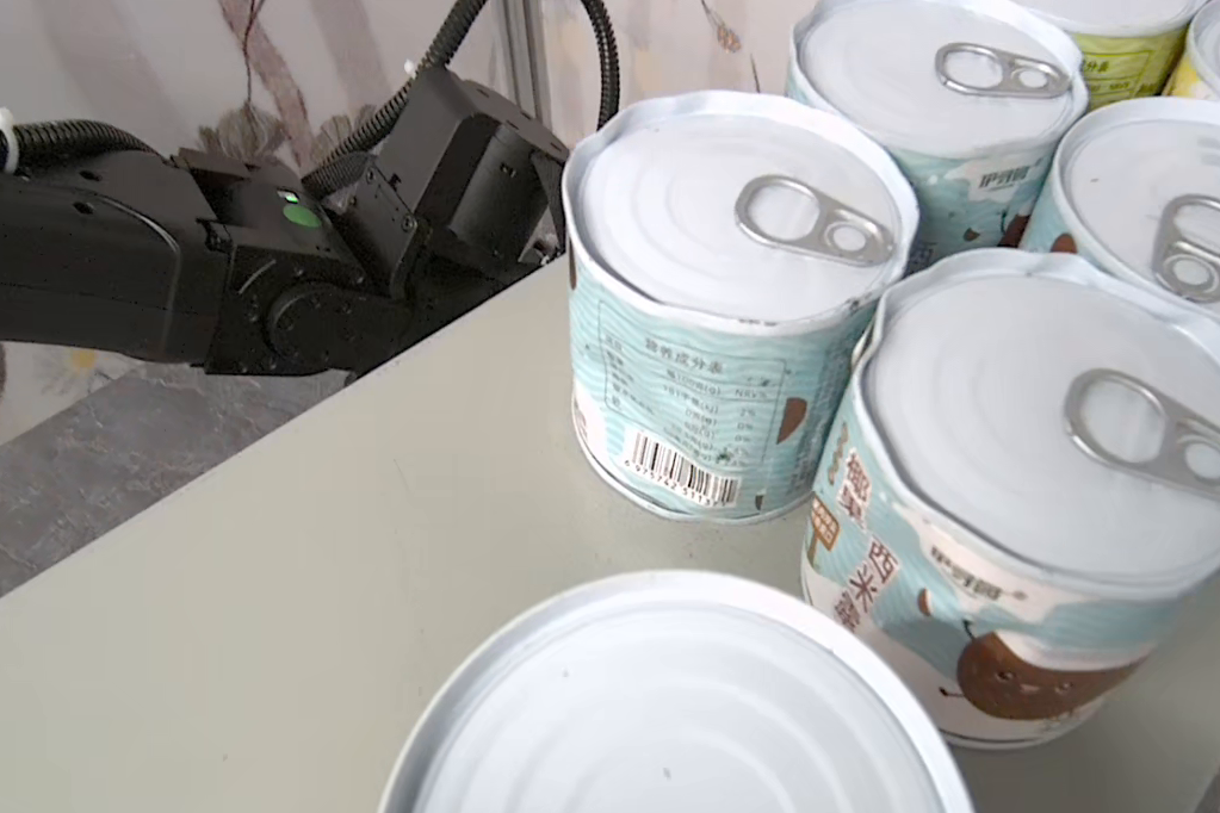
- width across the pale-lidded can seen at (x=742, y=213): 62 millimeters
- the short can seen at (x=1203, y=199) z distance from camera: 175 millimeters
- the pale-lidded can seen at (x=742, y=213) distance to camera: 165 millimeters
